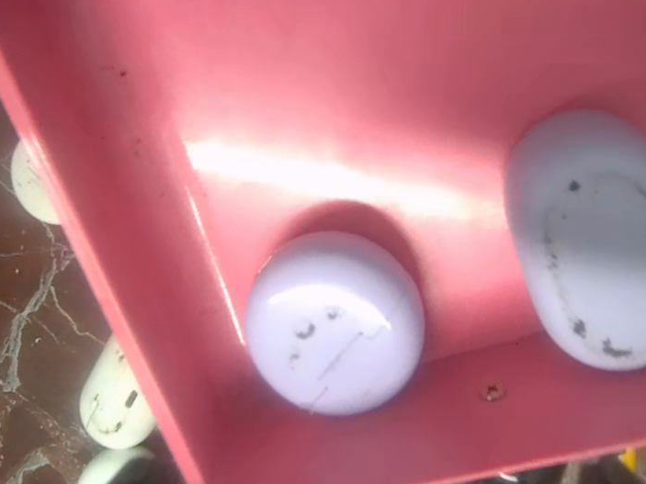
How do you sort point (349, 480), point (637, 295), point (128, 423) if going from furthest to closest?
point (128, 423)
point (349, 480)
point (637, 295)

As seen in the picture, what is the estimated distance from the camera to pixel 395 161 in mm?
168

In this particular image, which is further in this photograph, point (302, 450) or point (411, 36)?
point (302, 450)

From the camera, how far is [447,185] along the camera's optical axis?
0.168 meters

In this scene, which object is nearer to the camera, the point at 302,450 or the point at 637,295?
the point at 637,295

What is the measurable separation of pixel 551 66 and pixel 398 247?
63mm

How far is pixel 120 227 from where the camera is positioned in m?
0.171

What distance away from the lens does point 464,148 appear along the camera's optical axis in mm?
163

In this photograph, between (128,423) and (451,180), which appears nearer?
(451,180)

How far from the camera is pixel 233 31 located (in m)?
0.163

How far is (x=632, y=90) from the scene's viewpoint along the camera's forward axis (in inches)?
5.81

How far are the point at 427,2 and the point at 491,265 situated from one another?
0.070 meters

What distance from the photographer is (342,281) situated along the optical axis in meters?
0.164

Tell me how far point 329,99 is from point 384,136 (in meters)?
0.018

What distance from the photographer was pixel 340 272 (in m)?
0.164

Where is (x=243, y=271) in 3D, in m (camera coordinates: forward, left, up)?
(0.188, 0.023, -0.007)

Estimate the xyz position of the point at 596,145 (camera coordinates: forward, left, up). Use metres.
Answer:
(0.133, -0.061, 0.020)

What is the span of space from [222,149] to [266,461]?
8.1cm

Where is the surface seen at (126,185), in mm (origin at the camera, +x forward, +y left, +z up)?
(175, 53, 16)

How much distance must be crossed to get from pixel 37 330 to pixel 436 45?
283mm

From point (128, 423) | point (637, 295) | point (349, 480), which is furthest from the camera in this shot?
point (128, 423)

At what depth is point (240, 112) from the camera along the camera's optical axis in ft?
0.558

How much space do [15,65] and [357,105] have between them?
83 mm
